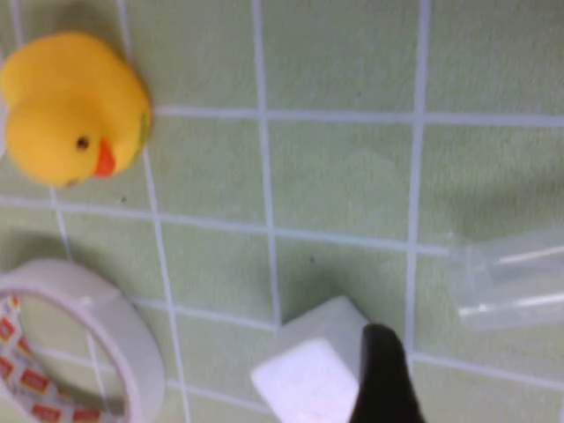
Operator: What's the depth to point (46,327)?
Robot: Estimated at 24.3cm.
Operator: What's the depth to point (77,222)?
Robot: Estimated at 21.0cm.
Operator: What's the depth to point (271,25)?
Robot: Estimated at 15.3cm.
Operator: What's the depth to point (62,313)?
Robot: Estimated at 23.6cm.
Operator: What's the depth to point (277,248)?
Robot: Estimated at 18.0cm.
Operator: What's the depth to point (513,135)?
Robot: Estimated at 13.9cm.
